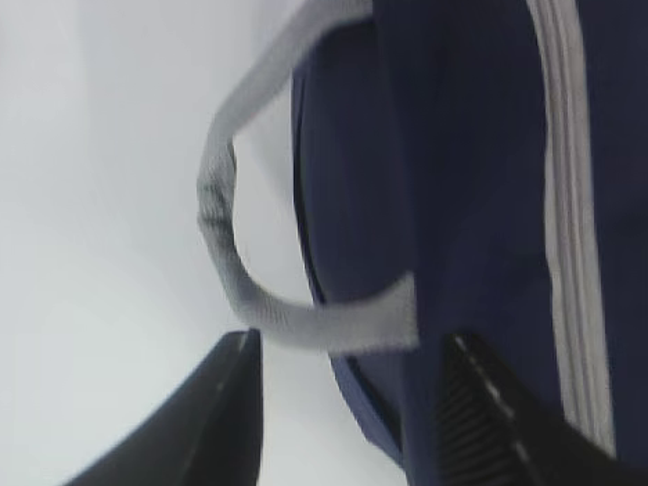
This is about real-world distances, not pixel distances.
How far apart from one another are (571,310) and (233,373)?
0.376ft

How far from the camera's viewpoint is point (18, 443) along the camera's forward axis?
399 millimetres

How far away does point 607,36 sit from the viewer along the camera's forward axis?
183mm

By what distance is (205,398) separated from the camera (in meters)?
0.093

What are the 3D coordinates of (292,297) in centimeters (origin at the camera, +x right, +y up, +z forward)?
(-1.8, -3.2, 40.6)

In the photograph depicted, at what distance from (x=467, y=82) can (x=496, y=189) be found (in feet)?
0.100

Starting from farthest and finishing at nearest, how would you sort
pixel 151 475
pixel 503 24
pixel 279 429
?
pixel 279 429
pixel 503 24
pixel 151 475

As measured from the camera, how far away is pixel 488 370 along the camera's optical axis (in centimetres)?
10.0

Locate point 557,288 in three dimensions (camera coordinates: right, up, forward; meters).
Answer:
(0.062, -0.012, 0.182)

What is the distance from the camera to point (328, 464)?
40.0 cm

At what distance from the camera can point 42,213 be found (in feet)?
1.343

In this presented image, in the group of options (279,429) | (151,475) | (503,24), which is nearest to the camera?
(151,475)

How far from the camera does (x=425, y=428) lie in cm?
20.2

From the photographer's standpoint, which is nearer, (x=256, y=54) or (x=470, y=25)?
(x=470, y=25)

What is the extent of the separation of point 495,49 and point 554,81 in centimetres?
1.8

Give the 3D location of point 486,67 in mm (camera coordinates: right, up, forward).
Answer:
(44, 48, 182)

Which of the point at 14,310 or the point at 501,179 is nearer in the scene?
the point at 501,179

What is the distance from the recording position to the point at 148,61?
41.6 centimetres

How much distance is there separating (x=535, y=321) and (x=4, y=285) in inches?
12.93

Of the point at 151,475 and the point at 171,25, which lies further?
the point at 171,25

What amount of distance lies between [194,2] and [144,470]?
0.388 m

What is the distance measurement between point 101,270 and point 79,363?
0.054 metres

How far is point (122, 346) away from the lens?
0.404 metres
